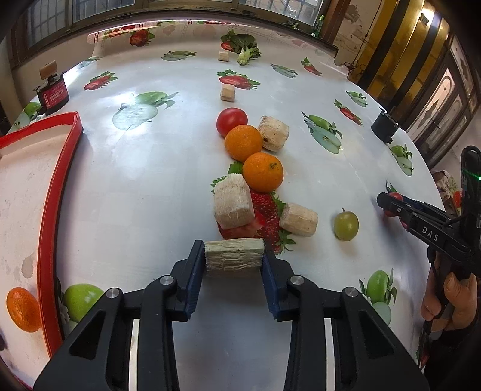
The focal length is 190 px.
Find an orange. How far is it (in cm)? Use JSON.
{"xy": [263, 171], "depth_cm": 14.5}
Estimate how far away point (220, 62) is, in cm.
33.2
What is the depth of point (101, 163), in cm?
14.9
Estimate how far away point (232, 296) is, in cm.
11.5
